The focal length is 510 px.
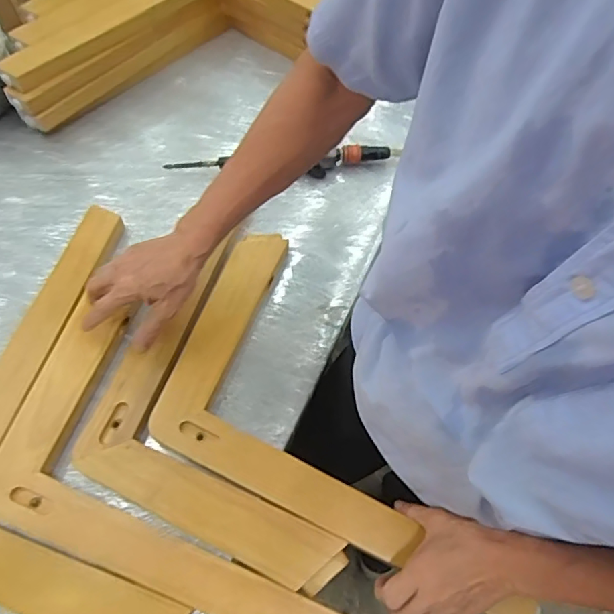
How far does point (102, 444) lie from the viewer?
556 mm

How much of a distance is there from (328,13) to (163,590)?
0.524 metres

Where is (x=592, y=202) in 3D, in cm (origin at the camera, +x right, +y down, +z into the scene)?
(12.7, -4.6, 22.5)

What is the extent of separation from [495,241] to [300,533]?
38.9 cm

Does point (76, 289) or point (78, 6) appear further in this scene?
point (78, 6)

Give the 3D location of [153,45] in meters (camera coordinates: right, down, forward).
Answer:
(-0.248, -0.423, 0.824)

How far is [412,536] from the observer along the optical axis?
52.9 centimetres

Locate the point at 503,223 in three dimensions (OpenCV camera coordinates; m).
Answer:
(0.101, -0.043, 0.261)

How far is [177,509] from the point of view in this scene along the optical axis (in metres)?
0.535

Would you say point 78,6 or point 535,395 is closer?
point 535,395

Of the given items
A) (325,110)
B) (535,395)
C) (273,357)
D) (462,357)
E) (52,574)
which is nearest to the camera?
(535,395)

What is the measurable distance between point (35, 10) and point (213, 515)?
0.781 meters

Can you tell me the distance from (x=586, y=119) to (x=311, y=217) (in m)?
0.549

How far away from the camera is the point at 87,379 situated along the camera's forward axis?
0.589m

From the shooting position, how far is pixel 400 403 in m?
0.450

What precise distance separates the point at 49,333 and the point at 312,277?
0.335 meters

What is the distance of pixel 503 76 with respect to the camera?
247mm

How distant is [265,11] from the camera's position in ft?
2.905

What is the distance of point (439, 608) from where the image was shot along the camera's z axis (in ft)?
1.538

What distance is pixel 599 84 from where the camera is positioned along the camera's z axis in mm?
198

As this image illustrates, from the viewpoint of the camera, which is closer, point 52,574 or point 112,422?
point 52,574

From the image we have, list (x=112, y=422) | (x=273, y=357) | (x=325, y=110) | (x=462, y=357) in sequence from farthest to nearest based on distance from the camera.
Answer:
(x=273, y=357)
(x=112, y=422)
(x=325, y=110)
(x=462, y=357)

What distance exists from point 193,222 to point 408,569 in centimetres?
40.2
